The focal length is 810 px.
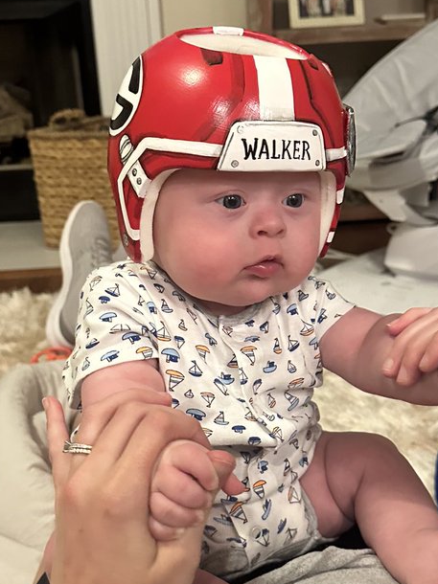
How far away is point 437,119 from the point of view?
2.08 m

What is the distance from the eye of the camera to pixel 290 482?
76 centimetres

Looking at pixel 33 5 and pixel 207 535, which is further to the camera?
pixel 33 5

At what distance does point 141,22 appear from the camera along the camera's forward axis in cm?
300

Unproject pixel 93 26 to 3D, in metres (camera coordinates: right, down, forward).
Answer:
(-0.46, -0.97, 2.99)

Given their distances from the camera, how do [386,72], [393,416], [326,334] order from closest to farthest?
1. [326,334]
2. [393,416]
3. [386,72]

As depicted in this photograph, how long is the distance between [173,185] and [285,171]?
0.31 feet

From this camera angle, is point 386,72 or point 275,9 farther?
point 275,9

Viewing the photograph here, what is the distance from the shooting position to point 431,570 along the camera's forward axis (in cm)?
64

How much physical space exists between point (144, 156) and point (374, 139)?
4.88ft

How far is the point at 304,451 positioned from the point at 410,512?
12cm

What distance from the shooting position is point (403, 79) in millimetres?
2237

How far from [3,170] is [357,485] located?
2685 millimetres

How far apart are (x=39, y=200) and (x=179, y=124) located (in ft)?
7.49

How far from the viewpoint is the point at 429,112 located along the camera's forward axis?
2.16 meters

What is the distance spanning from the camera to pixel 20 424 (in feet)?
3.74

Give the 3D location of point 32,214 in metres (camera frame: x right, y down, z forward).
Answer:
(-0.74, -0.31, 3.24)

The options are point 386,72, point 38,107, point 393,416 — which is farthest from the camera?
point 38,107

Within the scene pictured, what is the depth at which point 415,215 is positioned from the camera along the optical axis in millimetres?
2012

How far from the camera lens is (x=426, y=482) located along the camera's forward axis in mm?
1281

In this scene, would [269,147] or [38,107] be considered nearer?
[269,147]

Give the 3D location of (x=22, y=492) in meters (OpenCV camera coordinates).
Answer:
(-0.25, 0.26, 1.06)

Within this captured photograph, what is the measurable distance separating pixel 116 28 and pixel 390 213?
1481mm
